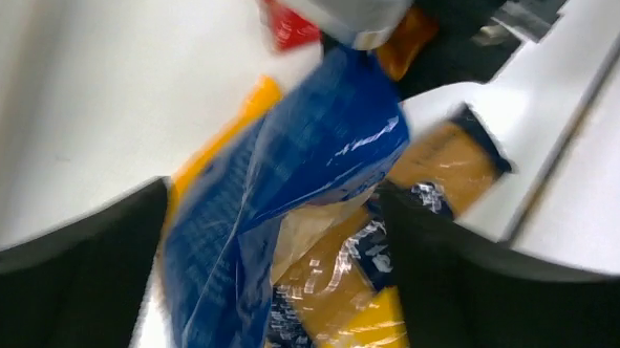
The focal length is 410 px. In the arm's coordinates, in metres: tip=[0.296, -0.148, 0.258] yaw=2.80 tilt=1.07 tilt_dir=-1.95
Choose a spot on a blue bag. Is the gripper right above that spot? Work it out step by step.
Blue bag: pixel (334, 136)
Where the gripper would land: (271, 184)
Offset right in the image: about 0.025 m
Offset up in the image: about 0.019 m
Image right, in the arm's axes = (cos(yaw), sin(yaw)) = (cos(2.80), sin(2.80)) = (-0.942, 0.335)
Image up, in the arm's axes = (-sin(yaw), cos(yaw)) = (-0.335, -0.942)
Move = offset right * image right + offset up * image up = 0.025 * (-0.942, 0.335) + 0.019 * (-0.335, -0.942) = (-0.030, -0.010) m
New position = tip + move = (0.296, -0.148) + (-0.030, -0.010) = (0.266, -0.158) m
Distance to move = sqrt((-0.030)^2 + (-0.010)^2) = 0.032 m
Lined up (within 0.02 m)? 0.032 >= 0.02, so no
